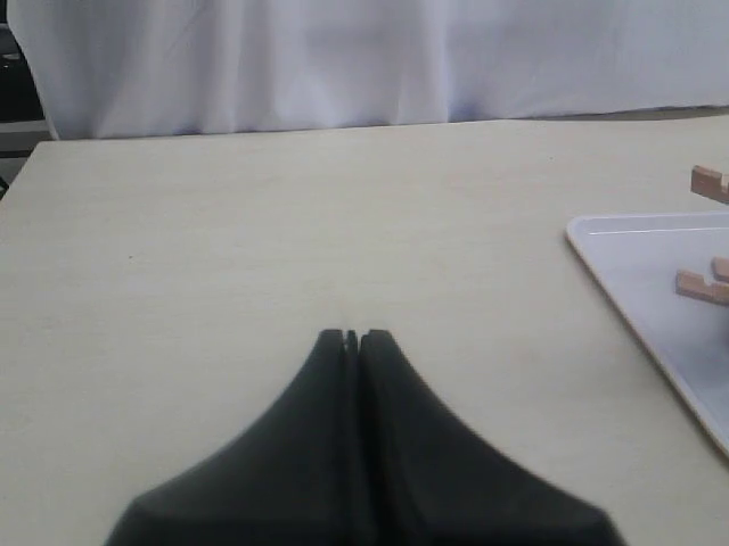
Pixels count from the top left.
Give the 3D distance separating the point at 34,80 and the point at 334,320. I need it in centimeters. 46.0 centimeters
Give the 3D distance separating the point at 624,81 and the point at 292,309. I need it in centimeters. 50.6 centimeters
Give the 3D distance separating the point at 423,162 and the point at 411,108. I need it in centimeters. 10.1 centimeters
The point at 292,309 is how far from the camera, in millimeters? 403 millimeters
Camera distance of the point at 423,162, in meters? 0.603 meters
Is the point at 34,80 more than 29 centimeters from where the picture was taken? Yes
